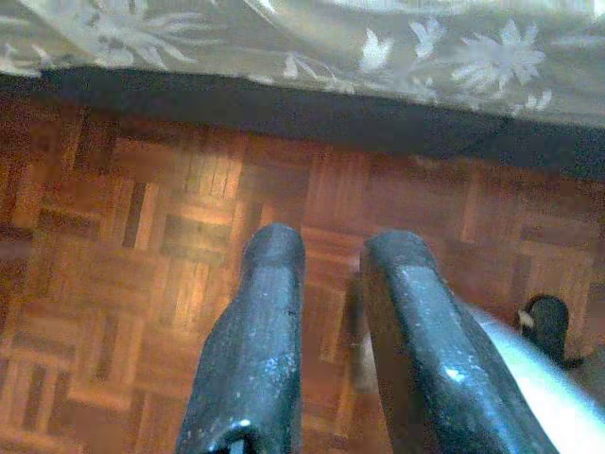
The camera sees the dark wood parquet floor at 142,236 at a depth of 77.2 centimetres.
distance from the surface at 85,289 to the surface at 122,408 is roughly 25.4 centimetres
Going straight from the dark wood parquet floor at 142,236 to the surface at 197,131 covers 23.9 centimetres.
The surface at 254,313 and the surface at 524,275 sit about 74.6 centimetres from each other.
The camera sees the surface at 367,260 at a depth of 9.8 centimetres.
The surface at 85,289 appears at a camera distance of 78.9 centimetres.
The surface at 122,408 is at a depth of 77.5 centimetres.
The surface at 524,275 appears at a camera distance of 68.2 centimetres.
